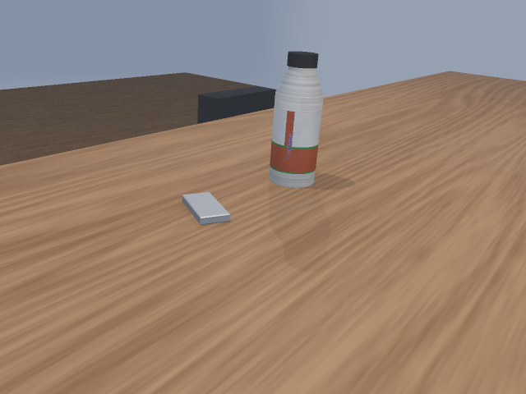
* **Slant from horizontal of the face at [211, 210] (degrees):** 0
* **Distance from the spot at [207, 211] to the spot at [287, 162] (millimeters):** 118
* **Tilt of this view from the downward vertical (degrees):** 68
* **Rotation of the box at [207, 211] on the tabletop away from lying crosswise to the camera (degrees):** 65
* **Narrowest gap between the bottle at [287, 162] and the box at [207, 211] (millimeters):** 82
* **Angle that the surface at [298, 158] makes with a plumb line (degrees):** 0
